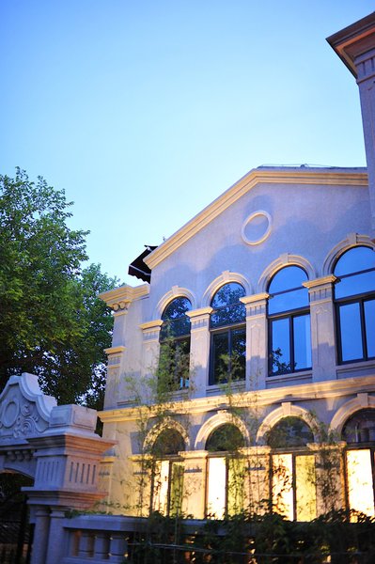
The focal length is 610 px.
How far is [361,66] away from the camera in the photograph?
12.3 metres

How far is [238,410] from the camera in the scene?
40.4ft

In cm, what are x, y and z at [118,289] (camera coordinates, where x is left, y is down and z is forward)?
(229, 27, 2036)

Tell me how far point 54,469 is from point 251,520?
3418 millimetres

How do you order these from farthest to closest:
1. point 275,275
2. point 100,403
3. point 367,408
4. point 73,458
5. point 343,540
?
point 100,403
point 275,275
point 367,408
point 73,458
point 343,540

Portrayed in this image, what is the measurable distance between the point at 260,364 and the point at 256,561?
8.66m

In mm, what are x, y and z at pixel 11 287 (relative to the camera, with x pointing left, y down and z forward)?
(5690, 167, 19766)

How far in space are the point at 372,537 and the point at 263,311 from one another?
9.38 meters

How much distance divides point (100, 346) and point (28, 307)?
7981 millimetres

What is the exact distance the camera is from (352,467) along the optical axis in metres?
13.5

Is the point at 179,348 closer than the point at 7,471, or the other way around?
the point at 7,471

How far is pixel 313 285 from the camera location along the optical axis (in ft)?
51.1

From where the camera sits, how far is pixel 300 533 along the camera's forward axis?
24.8 ft

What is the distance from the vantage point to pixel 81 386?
27.6m

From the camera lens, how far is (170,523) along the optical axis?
28.6 ft

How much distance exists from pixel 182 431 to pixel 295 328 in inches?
163

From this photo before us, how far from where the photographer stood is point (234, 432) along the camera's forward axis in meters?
11.2

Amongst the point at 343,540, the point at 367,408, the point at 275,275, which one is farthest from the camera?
the point at 275,275

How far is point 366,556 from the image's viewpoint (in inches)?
271

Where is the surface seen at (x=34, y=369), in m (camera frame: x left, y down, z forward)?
(6.61, 3.79, 26.34)

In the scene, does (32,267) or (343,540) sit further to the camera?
(32,267)

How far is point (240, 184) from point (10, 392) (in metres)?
9.53

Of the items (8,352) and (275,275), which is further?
(8,352)
